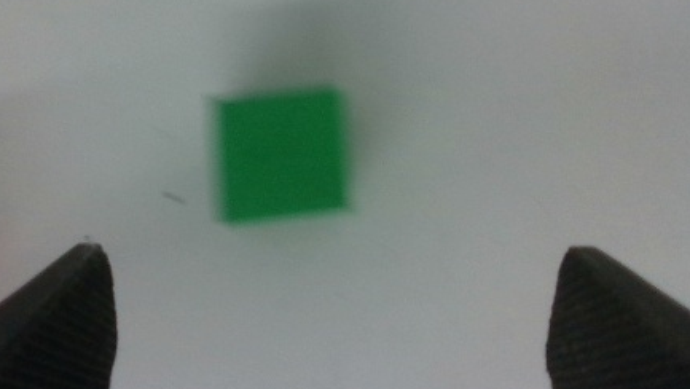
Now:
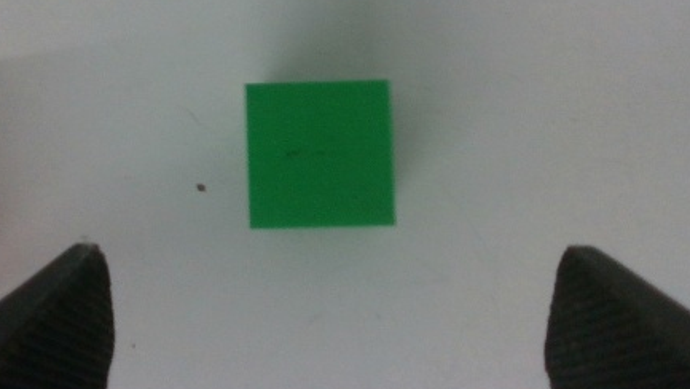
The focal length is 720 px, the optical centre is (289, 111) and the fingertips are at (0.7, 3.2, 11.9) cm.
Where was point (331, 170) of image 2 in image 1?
[291, 168]
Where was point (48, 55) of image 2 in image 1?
[23, 88]
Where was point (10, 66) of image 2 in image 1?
out of view
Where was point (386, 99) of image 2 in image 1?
[341, 106]
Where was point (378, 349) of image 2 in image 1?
[346, 328]
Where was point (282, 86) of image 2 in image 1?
[245, 101]
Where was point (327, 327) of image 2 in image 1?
[298, 311]
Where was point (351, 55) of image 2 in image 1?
[307, 68]
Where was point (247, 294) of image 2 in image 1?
[221, 287]
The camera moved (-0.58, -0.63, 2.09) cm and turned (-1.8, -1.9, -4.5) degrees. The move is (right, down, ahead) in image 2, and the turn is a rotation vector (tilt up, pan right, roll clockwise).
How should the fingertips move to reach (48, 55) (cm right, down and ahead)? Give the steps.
Match in image 1: (23, 88)
Lens distortion: small
Corrected for the turn = (23, 88) rotated by (1.8, 1.9, 4.5) degrees = (53, 46)
Parallax in y = 46 − 55 = -9 px, too small to triangulate
Depth ≈ 29.8 cm
Right of the camera = (x − centre x) × depth ÷ focal length = (48 − 289) × 29.8 ÷ 720 = -10.0 cm
Down from the camera = (y − centre y) × depth ÷ focal length = (55 − 111) × 29.8 ÷ 720 = -2.3 cm
Offset = (right, down, depth) − fingertips = (-10.0, -2.3, 29.8) − (0.7, 3.2, 11.9) = (-10.7, -5.5, 17.9) cm
Is that point where the fingertips would close? no
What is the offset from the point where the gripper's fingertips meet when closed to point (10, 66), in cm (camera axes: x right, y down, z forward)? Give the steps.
Match in image 1: out of view, so can't triangulate
Depth ≈ 29.8 cm
Right of the camera = (x − centre x) × depth ÷ focal length = (10 − 289) × 29.8 ÷ 720 = -11.5 cm
Down from the camera = (y − centre y) × depth ÷ focal length = (66 − 111) × 29.8 ÷ 720 = -1.9 cm
Offset = (right, down, depth) − fingertips = (-11.5, -1.9, 29.8) − (0.7, 3.2, 11.9) = (-12.2, -5.1, 17.9) cm
Is that point where the fingertips would close? no
